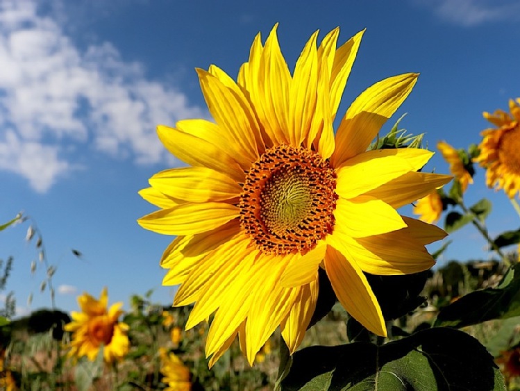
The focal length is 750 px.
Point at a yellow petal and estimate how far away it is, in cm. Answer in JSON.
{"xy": [303, 92], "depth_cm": 43.5}
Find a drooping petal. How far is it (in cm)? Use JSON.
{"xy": [268, 307], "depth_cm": 41.5}
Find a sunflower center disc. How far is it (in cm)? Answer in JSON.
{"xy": [289, 201], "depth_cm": 46.9}
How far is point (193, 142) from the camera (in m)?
0.46
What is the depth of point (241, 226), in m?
0.47
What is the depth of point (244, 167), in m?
0.47
